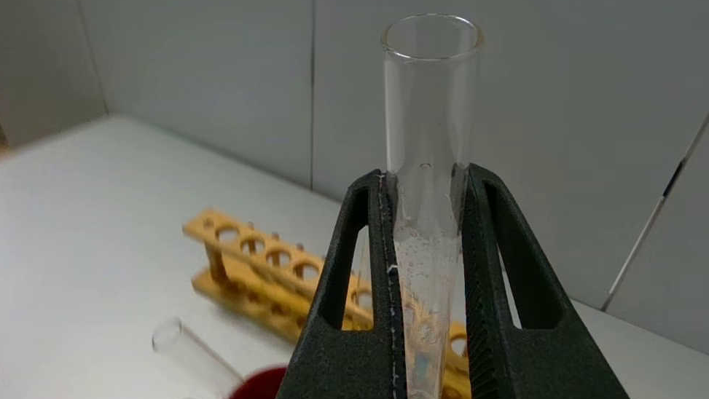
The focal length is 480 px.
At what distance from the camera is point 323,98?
580mm

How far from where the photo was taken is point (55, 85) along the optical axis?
87.7cm

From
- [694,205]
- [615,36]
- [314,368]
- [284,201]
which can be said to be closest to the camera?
[314,368]

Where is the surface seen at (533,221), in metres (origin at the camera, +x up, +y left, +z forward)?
(-0.024, -0.196, 0.506)

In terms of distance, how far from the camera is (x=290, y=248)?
0.43 metres

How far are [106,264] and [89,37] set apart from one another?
413 millimetres

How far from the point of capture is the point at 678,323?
0.47 meters

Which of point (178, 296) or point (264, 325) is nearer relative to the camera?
point (264, 325)

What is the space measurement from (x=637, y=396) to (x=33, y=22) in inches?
39.22

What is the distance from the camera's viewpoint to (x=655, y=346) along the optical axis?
476mm

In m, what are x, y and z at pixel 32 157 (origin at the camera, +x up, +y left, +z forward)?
(0.058, 0.450, 0.693)

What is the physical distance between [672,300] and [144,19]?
0.74 meters

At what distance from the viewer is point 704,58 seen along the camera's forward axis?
353mm

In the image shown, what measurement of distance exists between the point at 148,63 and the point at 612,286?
0.68 meters

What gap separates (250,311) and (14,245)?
28.9cm

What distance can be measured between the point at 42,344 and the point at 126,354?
76 mm

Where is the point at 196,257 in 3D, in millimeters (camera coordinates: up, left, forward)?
(-66, 177, 547)

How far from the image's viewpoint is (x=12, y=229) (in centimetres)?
56.7

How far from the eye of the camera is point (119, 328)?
0.46 metres

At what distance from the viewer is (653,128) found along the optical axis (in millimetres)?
396

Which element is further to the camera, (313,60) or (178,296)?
(313,60)

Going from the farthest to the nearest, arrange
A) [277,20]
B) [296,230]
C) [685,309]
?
[296,230] > [277,20] > [685,309]

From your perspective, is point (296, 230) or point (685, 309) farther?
point (296, 230)
